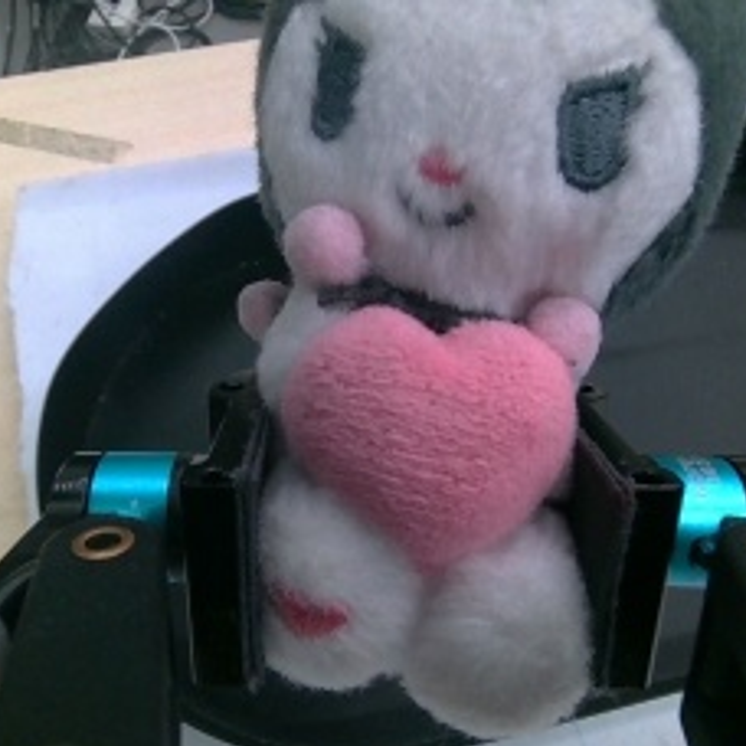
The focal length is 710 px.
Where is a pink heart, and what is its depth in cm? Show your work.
Location: (430, 423)
Endpoints: (333, 327), (538, 500)
Span in the image = √((538 - 333)² + (500 - 327)²) = 268 px
True span ≈ 3.1 cm
Distance = focal length · true span / span in the image = 710 · 3.1 / 268 = 8.2 cm
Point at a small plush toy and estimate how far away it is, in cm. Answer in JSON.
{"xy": [456, 345], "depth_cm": 8.2}
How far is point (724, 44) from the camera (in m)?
0.077
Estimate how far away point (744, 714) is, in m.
0.070
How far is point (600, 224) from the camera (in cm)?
8.1
